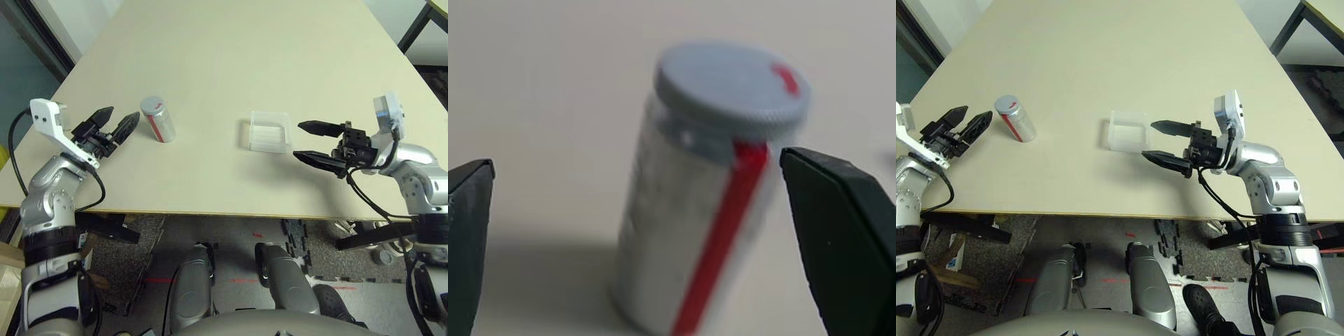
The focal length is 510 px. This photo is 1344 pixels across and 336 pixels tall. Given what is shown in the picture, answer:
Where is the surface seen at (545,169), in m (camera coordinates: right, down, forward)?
(-0.068, 0.001, 0.269)

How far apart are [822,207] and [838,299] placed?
19mm

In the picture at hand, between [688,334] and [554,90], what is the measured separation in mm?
190

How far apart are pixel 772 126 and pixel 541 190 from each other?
14.3cm

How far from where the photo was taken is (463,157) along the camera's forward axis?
0.846 ft

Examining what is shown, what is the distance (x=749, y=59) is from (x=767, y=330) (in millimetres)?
124

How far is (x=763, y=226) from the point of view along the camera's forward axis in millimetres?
281

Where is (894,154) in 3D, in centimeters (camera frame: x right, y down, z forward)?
(15.3, -1.0, 37.6)

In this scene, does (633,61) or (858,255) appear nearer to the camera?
(858,255)

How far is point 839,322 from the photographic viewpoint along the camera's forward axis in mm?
101

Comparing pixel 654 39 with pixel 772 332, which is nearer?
pixel 772 332

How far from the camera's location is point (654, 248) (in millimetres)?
180

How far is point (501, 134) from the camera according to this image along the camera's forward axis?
0.28m

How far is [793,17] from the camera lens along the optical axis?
555mm

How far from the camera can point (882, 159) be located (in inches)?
14.42

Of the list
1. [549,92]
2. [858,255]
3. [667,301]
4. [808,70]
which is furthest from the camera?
[808,70]

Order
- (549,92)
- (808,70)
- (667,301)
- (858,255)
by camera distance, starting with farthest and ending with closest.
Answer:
(808,70)
(549,92)
(667,301)
(858,255)

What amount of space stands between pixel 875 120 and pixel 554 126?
0.25 meters

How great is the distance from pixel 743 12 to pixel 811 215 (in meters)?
0.45

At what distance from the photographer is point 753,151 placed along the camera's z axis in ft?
0.50

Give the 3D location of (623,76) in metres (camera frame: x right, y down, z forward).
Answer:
(-0.035, -0.067, 0.371)

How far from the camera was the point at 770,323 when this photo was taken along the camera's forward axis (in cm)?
23.1

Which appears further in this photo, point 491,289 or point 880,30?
point 880,30
